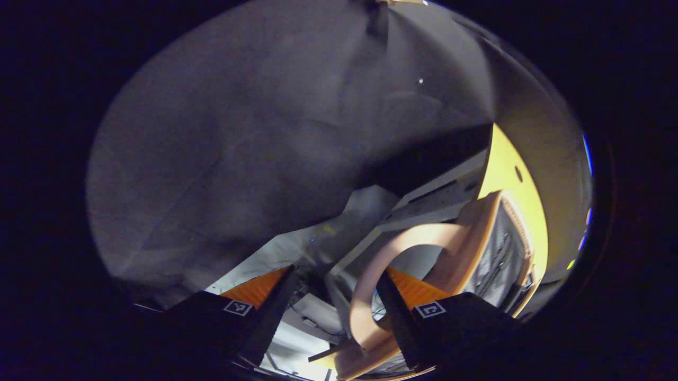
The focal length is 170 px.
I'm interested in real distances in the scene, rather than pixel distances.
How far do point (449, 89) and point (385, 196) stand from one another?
730 millimetres

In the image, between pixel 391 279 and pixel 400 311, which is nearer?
pixel 400 311

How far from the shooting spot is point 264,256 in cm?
76.7

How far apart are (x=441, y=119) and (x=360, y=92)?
0.31m

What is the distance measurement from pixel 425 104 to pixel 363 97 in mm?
209

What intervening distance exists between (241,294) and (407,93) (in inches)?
18.77

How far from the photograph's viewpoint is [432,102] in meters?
0.35

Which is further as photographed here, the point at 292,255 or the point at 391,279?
the point at 292,255

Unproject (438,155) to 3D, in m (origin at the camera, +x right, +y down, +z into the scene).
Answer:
(0.376, -0.174, 0.585)

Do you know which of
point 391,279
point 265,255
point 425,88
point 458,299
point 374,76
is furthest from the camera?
point 265,255

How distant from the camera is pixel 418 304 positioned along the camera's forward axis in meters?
0.08

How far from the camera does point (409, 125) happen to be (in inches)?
17.35

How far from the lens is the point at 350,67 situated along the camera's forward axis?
0.21 metres

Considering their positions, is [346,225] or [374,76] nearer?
[374,76]

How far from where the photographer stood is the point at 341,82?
227 mm

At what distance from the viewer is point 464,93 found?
272 millimetres

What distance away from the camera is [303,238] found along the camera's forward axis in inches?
32.63

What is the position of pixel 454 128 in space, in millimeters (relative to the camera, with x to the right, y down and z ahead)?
(364, -245, 432)

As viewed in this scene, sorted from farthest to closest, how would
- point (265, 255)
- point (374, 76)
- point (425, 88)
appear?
point (265, 255), point (425, 88), point (374, 76)

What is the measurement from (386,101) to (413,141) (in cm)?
25.1

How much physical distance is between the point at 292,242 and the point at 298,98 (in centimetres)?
76.3

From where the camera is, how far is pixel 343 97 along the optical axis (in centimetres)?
25.8

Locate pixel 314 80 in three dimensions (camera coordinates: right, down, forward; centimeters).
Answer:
(-4.2, -19.5, 20.1)
